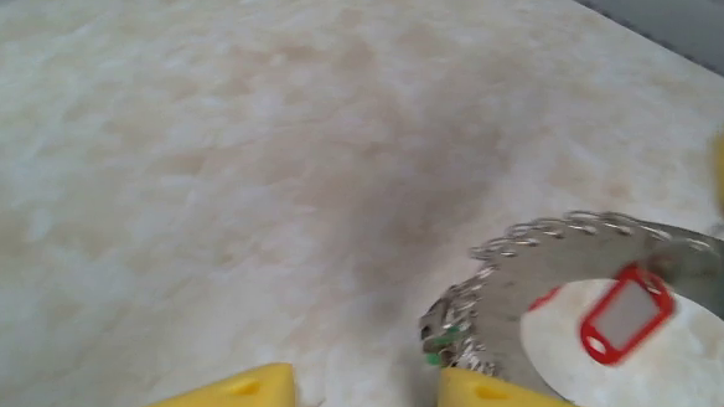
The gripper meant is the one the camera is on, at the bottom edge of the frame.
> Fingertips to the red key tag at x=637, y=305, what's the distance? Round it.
Approx. 6 inches.
